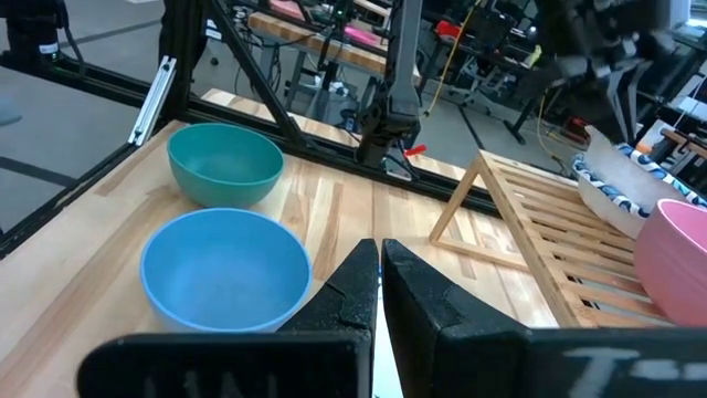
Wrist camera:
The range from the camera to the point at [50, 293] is 32.2 centimeters.
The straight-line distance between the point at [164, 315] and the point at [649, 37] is 50.9 centimeters.
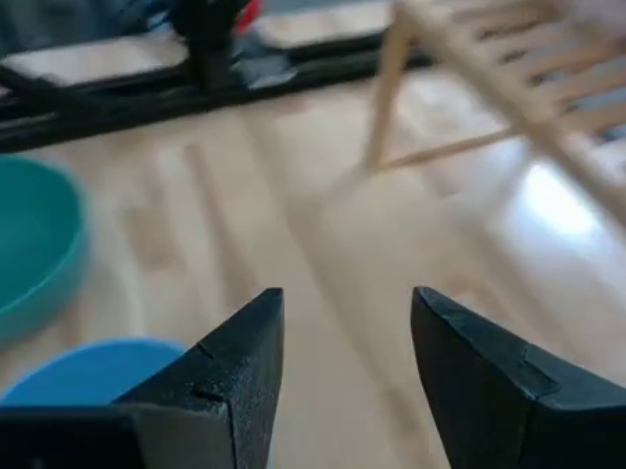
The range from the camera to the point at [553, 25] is 30.6 centimeters.
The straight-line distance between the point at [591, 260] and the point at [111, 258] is 41.2 centimeters.
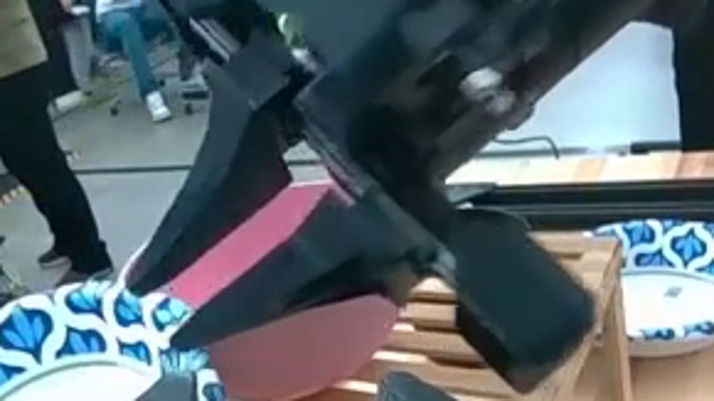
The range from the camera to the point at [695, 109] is 119.1 centimeters.
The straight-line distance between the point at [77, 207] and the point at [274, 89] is 296.7 centimeters.
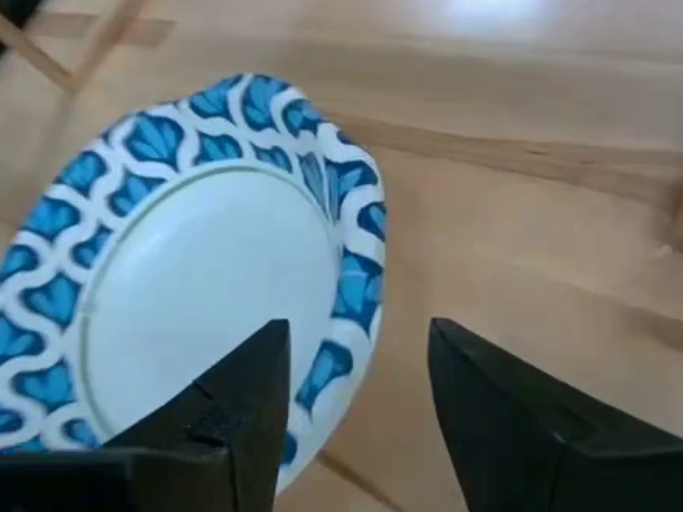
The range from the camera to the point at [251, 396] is 7.0 centimeters.
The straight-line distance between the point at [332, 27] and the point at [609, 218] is 16.7 centimeters.
